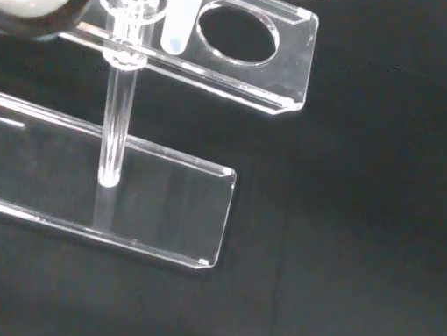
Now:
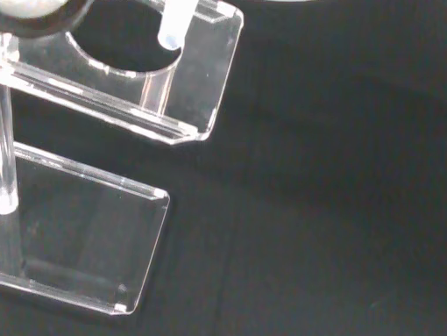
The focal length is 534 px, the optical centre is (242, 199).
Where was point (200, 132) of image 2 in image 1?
[295, 103]
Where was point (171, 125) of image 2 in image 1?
[274, 98]
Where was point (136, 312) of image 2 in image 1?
[216, 266]
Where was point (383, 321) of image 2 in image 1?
[419, 279]
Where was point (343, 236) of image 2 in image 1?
[382, 209]
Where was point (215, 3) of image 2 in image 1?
[295, 9]
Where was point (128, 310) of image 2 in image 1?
[210, 264]
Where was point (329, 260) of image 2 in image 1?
[371, 229]
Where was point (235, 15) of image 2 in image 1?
[311, 18]
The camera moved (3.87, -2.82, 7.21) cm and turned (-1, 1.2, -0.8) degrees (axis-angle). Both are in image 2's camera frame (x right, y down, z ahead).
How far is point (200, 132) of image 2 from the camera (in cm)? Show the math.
Match in image 1: (295, 103)
Lens distortion: small
With the camera's turn undone = (295, 103) rotated by (1, -1.2, 0.8) degrees = (285, 94)
Parallax in x = 285 − 200 = 85 px
Pixels from centre = 285 − 242 = 43 px
Depth = (focal length × move right − pixels from centre × move ahead) ÷ parallax = (534 × 3.87 − 43 × 7.21) ÷ 85 = (2066.58 − 310.03) ÷ 85 = 1756.55 ÷ 85 = 20.7 cm
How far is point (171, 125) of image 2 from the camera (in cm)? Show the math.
Match in image 1: (274, 98)
Lens distortion: small
With the camera's turn undone = (274, 98) rotated by (1, -1.2, 0.8) degrees = (264, 89)
Parallax in x = 264 − 171 = 93 px
Pixels from centre = 264 − 242 = 22 px
Depth = (focal length × move right − pixels from centre × move ahead) ÷ parallax = (534 × 3.87 − 22 × 7.21) ÷ 93 = (2066.58 − 158.62) ÷ 93 = 1907.96 ÷ 93 = 20.5 cm
